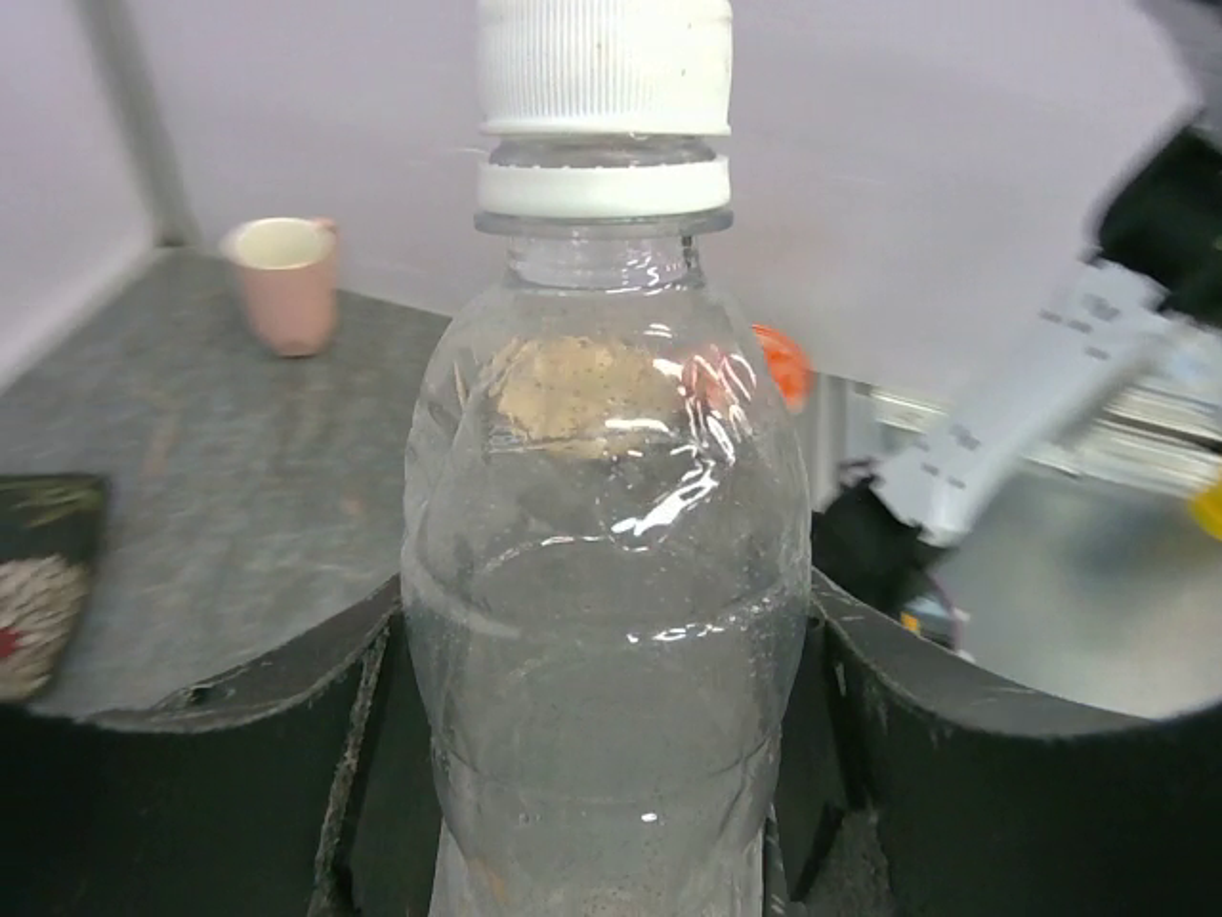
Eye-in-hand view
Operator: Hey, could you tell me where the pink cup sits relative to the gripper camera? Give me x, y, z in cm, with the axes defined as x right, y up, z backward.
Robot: (-29.3, 15.6, -64.9)
